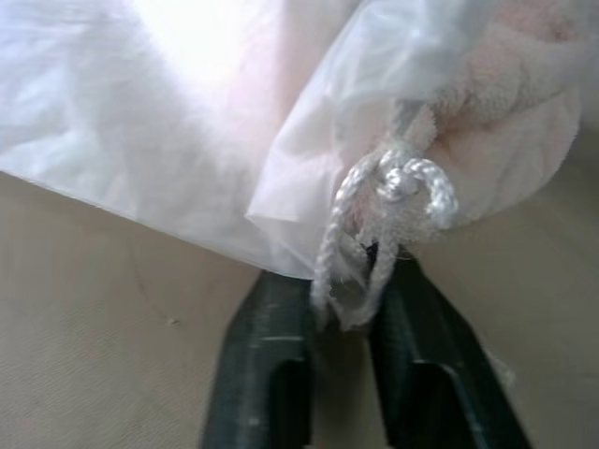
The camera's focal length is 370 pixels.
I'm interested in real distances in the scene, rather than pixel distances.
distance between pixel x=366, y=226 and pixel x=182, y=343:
0.050 m
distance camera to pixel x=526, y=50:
0.076 m
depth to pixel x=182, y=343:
0.084 m
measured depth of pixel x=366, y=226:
0.067 m
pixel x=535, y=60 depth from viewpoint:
0.077 m
